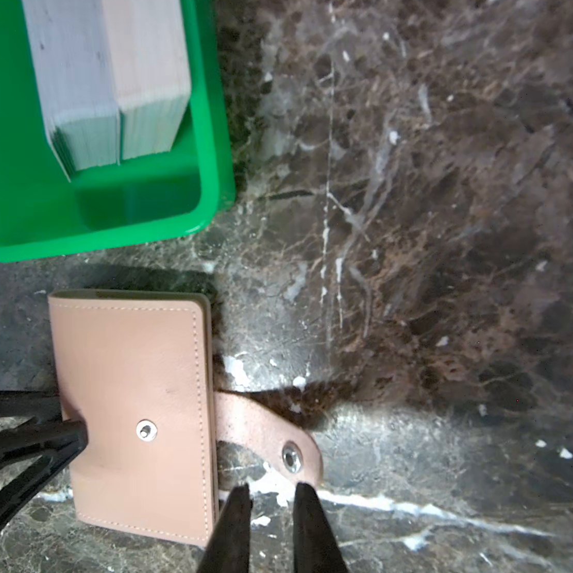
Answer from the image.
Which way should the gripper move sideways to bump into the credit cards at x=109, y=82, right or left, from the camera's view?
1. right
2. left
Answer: 2
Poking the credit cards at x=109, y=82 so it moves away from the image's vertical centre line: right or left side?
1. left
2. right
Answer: 2
